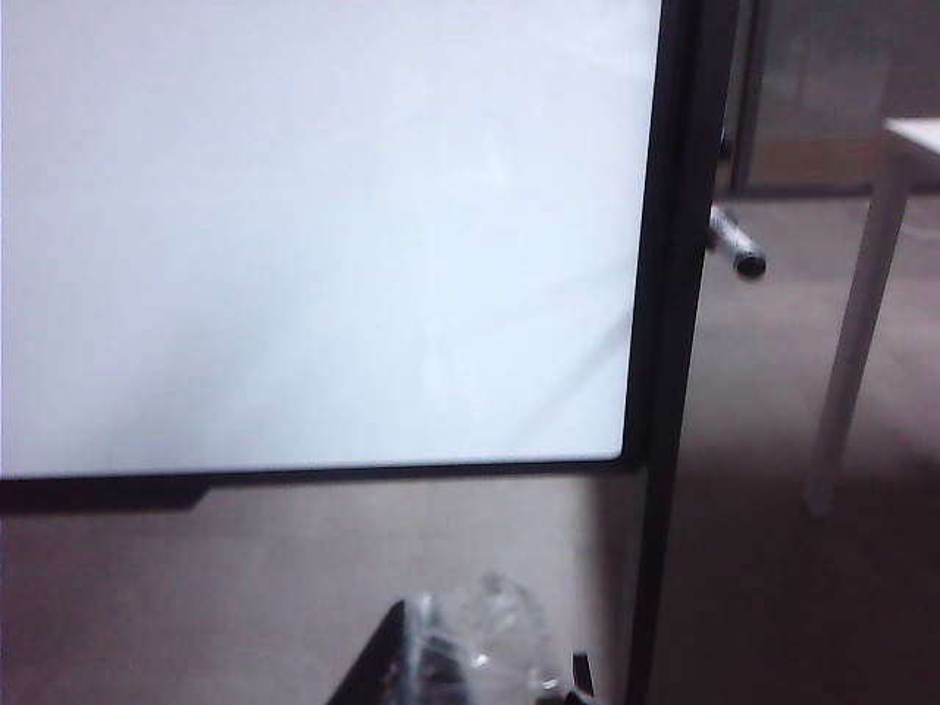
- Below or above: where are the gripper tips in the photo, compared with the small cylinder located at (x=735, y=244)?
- Below.
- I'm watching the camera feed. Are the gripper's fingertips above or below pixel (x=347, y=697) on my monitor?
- Above.
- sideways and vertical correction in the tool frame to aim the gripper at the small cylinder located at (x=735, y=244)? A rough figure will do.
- Right 16 cm and down 8 cm.
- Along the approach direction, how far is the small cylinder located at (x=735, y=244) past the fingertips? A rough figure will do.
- 33 cm.
